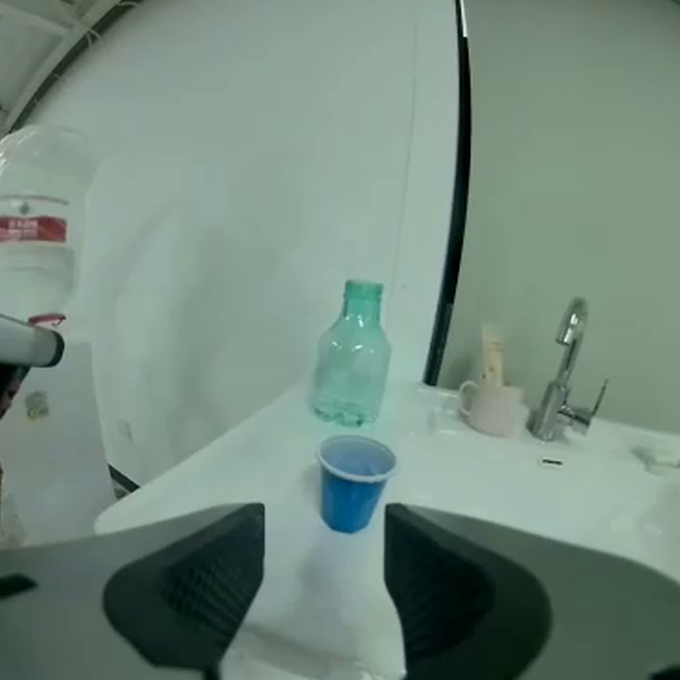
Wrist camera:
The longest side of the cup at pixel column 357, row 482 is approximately 94 mm.
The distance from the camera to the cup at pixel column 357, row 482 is 224 mm.
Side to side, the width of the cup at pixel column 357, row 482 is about 55 mm.
